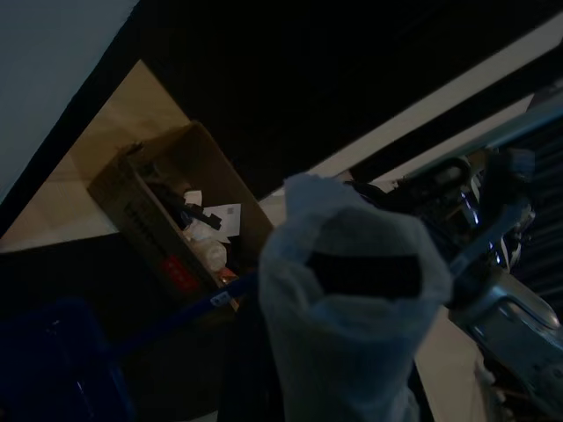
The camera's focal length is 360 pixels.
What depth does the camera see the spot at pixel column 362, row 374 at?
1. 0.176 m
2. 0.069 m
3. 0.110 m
2
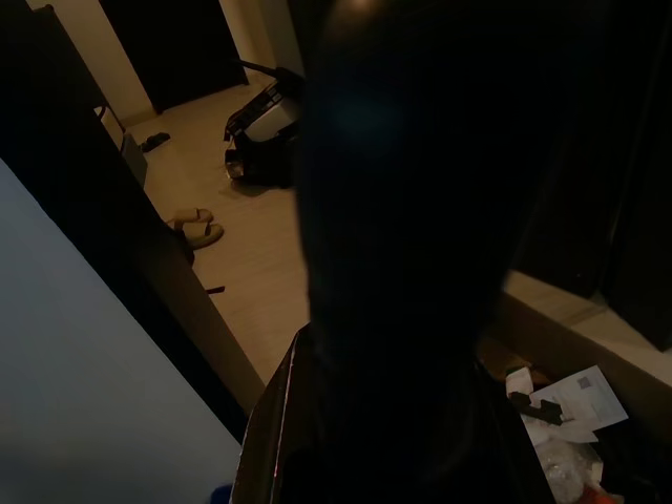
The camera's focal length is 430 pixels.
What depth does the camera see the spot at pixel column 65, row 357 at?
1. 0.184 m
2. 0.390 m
2
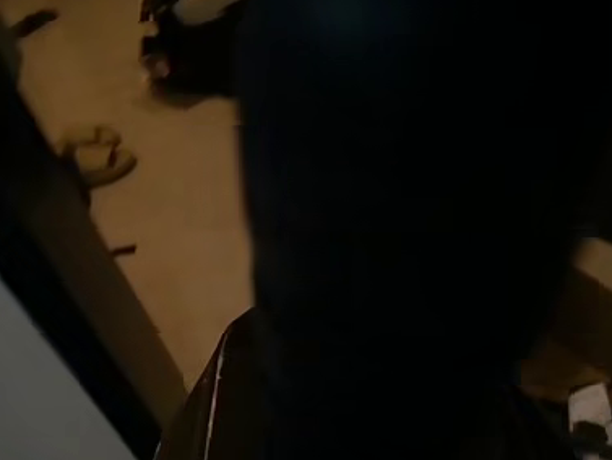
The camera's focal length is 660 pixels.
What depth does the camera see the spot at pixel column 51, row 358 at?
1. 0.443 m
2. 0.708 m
1
